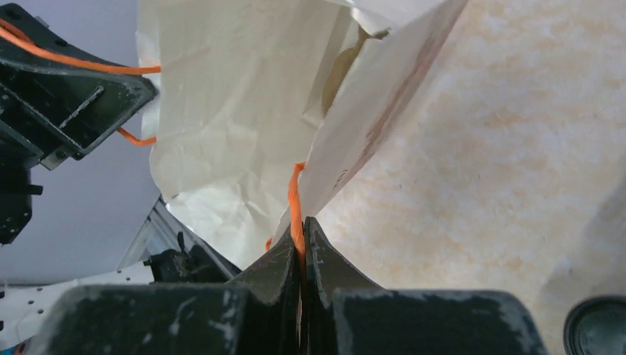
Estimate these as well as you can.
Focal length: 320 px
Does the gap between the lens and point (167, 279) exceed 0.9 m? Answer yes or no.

no

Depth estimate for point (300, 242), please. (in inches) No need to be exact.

~4 in

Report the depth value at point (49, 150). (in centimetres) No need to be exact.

~23 cm

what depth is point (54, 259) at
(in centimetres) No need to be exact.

~72 cm

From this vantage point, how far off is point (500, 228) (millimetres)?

~435 mm

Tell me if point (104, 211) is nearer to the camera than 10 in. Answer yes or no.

no

